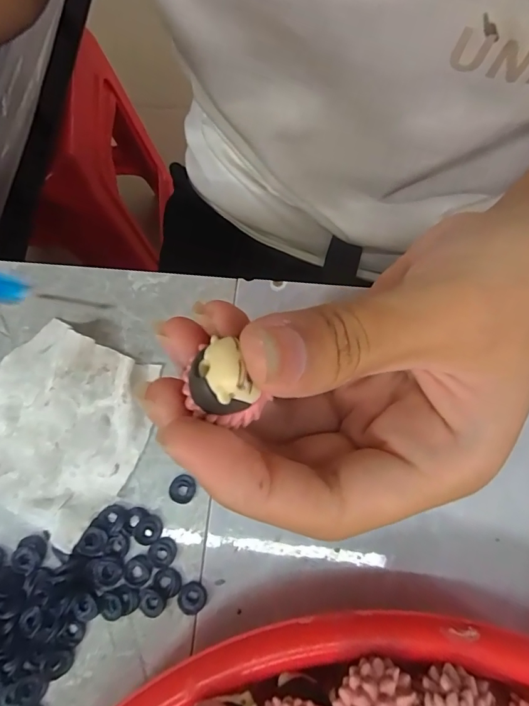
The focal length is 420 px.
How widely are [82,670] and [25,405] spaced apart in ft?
0.293

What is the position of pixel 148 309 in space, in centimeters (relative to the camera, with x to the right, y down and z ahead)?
(-4.5, -1.7, 16.4)

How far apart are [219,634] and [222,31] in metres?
0.239

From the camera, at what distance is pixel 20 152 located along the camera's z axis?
1.357 feet

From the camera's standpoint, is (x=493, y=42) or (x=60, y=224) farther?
(x=60, y=224)

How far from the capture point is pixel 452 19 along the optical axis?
153 mm

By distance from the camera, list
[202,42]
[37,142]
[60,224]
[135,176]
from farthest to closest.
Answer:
[135,176]
[60,224]
[37,142]
[202,42]

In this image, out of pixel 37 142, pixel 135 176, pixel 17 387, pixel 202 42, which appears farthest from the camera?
pixel 135 176

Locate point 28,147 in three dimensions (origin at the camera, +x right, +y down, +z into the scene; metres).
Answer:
(-0.237, -0.206, 0.423)

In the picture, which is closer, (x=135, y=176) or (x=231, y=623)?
(x=231, y=623)

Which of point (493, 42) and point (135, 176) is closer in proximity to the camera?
point (493, 42)

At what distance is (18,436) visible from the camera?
0.151 m

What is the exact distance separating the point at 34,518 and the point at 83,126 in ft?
1.814

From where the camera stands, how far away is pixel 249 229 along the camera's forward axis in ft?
1.150

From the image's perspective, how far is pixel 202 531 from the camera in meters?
0.144

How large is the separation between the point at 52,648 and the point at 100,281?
12.7 centimetres

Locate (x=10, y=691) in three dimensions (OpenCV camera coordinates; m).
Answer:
(-0.079, 0.105, 0.130)

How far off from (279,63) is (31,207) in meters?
0.361

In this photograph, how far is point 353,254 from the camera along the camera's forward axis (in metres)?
0.305

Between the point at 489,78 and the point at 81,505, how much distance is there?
0.222 meters

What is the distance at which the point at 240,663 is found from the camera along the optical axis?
0.355 feet

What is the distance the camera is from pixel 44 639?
0.132 metres

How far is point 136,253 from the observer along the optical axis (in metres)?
0.662
